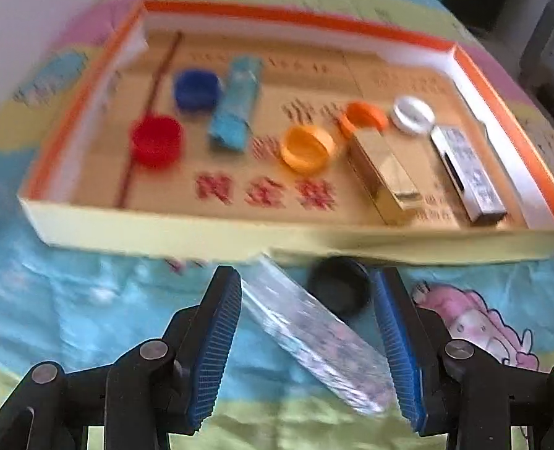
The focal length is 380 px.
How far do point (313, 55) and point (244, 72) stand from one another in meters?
0.09

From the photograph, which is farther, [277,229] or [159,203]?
[159,203]

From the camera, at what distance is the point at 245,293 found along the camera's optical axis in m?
0.16

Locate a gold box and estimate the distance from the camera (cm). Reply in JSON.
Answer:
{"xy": [386, 177], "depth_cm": 20.1}

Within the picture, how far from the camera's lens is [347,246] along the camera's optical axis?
0.17 meters

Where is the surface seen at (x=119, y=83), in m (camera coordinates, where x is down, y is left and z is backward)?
(-0.095, 0.111, -0.236)

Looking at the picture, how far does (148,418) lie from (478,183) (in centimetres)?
22.8

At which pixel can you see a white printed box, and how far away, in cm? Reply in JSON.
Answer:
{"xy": [469, 175], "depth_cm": 22.3}

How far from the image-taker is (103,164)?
0.654 feet

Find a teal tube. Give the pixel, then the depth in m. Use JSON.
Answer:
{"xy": [235, 104], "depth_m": 0.223}

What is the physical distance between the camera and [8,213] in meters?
0.17

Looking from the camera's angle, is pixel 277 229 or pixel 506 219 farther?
pixel 506 219

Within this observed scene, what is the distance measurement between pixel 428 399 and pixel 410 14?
1.694ft

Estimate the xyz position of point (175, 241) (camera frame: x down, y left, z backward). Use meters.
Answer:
(0.008, 0.044, -0.162)

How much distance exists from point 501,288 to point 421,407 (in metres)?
0.15

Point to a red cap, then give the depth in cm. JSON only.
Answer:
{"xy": [156, 139], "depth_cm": 20.6}

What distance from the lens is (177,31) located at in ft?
0.99

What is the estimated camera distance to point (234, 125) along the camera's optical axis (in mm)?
215

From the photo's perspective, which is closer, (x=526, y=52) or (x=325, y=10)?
(x=325, y=10)

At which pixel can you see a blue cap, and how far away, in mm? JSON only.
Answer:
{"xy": [195, 88], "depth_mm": 227}

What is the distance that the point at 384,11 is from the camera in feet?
1.41

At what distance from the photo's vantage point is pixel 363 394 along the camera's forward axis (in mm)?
134

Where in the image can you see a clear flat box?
[317,340]
